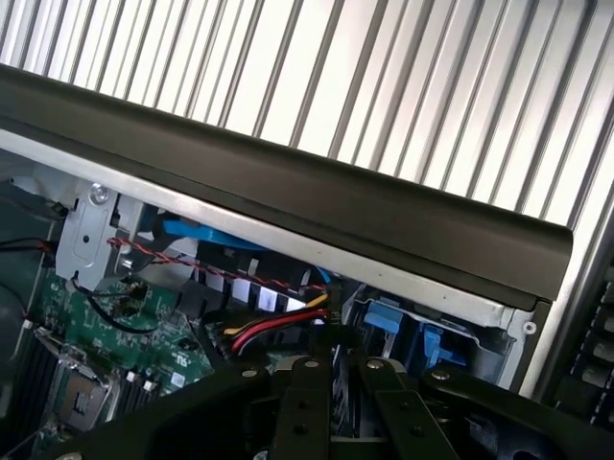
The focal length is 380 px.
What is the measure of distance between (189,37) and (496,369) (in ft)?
1.318

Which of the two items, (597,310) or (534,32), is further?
(534,32)

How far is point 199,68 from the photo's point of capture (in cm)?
38.6

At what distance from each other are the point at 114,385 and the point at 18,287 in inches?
5.57

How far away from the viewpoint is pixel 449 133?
0.323 meters

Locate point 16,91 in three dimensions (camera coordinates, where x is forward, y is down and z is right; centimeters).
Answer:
(22.3, -8.5, -17.3)

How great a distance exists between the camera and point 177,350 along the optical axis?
0.364 m

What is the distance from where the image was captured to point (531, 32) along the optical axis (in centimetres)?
30.9

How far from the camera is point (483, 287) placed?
15.4 centimetres

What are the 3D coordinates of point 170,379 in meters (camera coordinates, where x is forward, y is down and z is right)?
(0.365, 0.142, -0.133)

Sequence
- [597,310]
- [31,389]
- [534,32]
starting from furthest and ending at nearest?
[31,389] > [534,32] > [597,310]

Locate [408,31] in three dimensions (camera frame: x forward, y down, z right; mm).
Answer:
(335, -182, 91)

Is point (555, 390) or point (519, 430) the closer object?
point (519, 430)

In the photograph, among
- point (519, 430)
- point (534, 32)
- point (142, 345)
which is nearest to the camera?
point (519, 430)

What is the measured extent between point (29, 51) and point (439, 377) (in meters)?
0.548

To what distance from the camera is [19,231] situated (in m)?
0.356

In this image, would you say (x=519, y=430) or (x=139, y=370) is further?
(x=139, y=370)

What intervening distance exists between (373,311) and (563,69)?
10.82 inches

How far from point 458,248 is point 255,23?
326 millimetres

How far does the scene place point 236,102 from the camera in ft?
1.231

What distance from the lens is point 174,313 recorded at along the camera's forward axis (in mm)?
365

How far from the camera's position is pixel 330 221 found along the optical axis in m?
0.169

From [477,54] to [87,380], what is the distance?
0.486m
